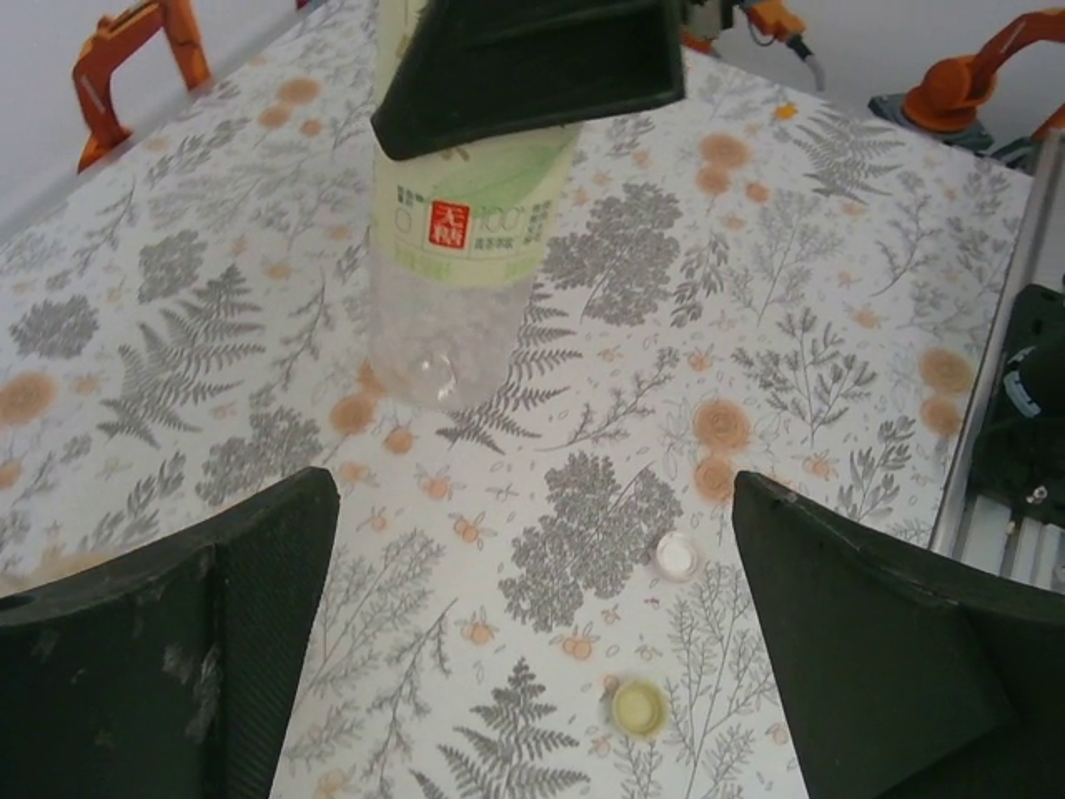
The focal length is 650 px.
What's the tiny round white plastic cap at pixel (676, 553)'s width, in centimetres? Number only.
2.7

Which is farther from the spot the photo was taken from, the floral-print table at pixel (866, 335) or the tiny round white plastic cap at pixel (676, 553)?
floral-print table

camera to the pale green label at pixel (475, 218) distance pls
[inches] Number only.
8.0

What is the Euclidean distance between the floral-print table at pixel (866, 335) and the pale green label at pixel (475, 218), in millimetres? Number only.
398

